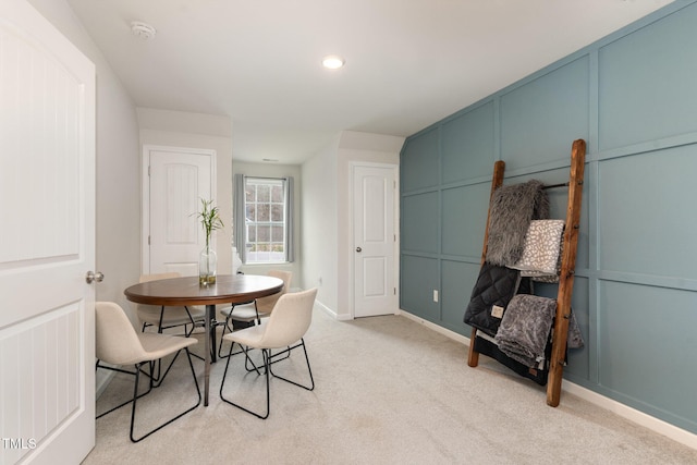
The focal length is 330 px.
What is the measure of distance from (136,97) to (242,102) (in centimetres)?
95

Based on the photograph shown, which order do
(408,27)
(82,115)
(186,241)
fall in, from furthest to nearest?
(186,241) > (408,27) > (82,115)

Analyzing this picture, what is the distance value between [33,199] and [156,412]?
4.77 feet

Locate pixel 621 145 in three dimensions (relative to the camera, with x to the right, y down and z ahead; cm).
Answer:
(169, -54, 204)

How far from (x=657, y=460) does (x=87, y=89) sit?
3.37 meters

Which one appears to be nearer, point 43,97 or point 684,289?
point 43,97

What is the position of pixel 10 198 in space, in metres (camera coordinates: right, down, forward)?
(-1.22, -0.12, 1.18)

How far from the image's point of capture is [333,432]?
1.84m

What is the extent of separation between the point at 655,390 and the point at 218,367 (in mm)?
2970

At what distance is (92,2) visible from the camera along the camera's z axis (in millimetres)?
1793

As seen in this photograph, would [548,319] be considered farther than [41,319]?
Yes

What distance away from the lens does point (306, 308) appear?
2.10 m

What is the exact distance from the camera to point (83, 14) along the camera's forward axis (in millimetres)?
1896

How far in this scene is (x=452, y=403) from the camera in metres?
2.16

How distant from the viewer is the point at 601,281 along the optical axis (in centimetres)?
214

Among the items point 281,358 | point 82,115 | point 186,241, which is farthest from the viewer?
point 186,241

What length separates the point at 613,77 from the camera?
2.09 meters

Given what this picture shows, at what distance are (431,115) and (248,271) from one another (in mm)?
3964

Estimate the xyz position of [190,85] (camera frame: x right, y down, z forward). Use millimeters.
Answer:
(-1341, -1244, 2785)

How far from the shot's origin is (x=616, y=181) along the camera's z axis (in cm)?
207

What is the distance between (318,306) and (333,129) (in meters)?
2.51

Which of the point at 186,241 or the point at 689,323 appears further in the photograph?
the point at 186,241

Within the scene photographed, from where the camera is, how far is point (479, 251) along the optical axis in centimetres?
316
